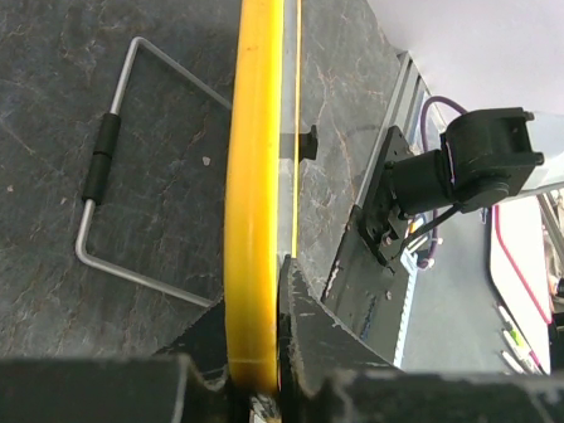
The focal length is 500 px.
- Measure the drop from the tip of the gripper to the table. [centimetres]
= 13.1
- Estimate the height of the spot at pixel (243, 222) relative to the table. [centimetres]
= 18.5
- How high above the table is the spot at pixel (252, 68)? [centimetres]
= 18.7
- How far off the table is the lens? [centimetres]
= 22.4
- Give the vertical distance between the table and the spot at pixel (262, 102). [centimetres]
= 18.8
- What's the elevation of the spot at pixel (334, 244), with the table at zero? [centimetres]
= 0.0
